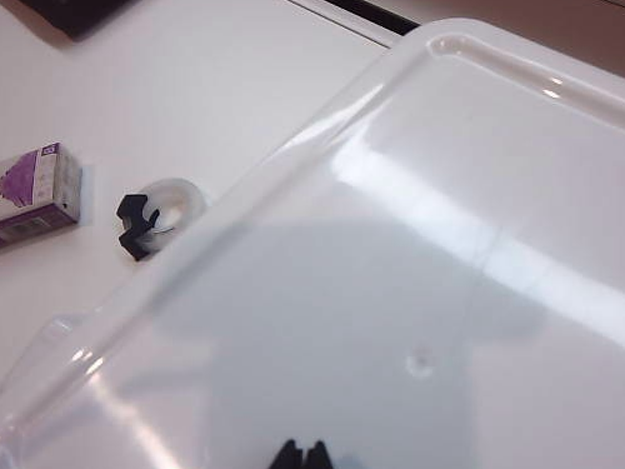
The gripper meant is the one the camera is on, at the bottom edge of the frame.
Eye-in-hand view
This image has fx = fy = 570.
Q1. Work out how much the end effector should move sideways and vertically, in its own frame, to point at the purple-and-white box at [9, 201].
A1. In the end effector's frame, pointing the fingers straight at the purple-and-white box at [9, 201] calls for a shift of 0.219 m to the left and 0.085 m down.

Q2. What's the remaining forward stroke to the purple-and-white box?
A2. For the fingertips to be even with the purple-and-white box, the arm must advance 0.257 m.

